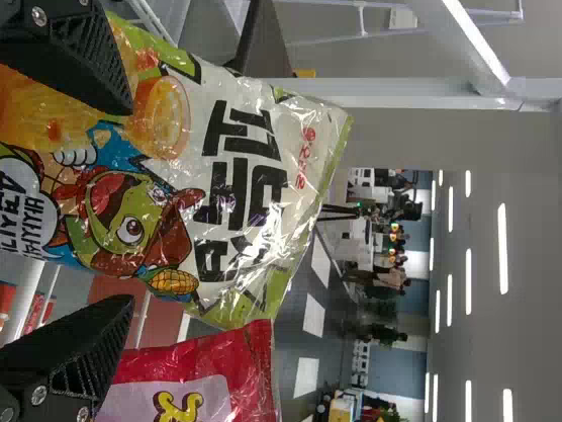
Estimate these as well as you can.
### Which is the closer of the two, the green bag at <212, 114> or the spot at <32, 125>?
Pretty sure it's the spot at <32, 125>.

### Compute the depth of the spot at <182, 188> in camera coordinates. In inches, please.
Looks like 8.7 inches.

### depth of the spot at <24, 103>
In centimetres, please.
I'd say 18.8 centimetres.

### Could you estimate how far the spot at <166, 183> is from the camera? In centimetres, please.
Approximately 21.6 centimetres.

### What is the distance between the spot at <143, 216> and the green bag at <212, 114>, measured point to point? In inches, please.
The distance is about 2.7 inches.

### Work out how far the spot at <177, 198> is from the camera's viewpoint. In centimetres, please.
It's roughly 22.0 centimetres from the lens.

